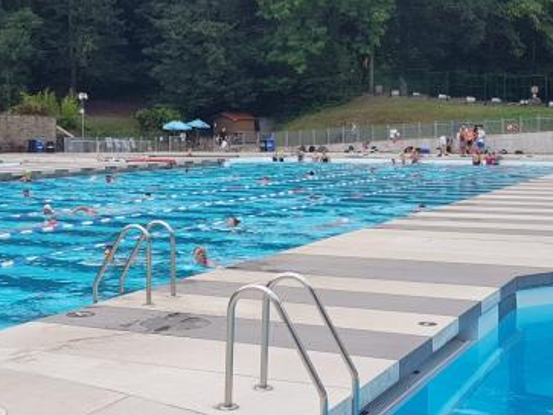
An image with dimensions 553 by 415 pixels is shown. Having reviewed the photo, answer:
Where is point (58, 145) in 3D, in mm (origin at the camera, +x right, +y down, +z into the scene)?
(-13116, -3712, 52234)

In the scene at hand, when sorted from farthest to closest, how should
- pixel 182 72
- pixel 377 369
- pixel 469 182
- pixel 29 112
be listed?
1. pixel 182 72
2. pixel 29 112
3. pixel 469 182
4. pixel 377 369

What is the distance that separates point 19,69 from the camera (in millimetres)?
62204

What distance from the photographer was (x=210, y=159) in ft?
139

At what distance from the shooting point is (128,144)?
2182 inches

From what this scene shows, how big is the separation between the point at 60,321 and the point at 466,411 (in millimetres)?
3595

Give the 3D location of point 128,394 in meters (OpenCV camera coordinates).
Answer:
(-0.93, 1.18, 5.53)

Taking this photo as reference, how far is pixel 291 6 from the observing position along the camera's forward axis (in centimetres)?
6404

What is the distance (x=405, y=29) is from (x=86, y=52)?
2612cm

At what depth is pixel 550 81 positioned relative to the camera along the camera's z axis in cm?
7312

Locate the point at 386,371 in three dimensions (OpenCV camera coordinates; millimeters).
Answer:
(775, 1160, 6310)

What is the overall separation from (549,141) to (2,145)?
31196mm

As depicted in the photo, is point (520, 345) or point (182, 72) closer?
point (520, 345)

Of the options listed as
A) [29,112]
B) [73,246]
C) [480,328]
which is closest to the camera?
[480,328]

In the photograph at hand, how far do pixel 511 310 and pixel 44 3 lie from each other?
61507 millimetres

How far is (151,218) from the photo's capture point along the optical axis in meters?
18.5

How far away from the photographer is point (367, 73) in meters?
71.9

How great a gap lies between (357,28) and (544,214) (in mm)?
51625

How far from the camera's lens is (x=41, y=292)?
36.2 feet

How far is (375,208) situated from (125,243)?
7.63 m

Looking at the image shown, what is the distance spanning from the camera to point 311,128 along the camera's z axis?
6253 centimetres

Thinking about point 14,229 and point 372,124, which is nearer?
point 14,229

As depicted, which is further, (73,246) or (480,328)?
(73,246)
